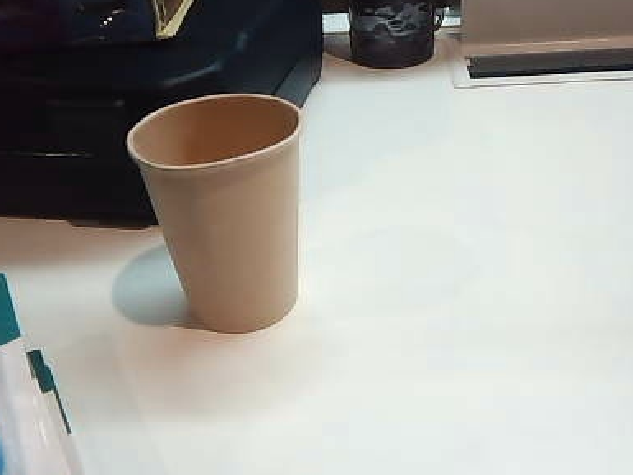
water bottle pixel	Not visible.
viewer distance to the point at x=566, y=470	10.6 inches.
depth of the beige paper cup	12.1 inches.
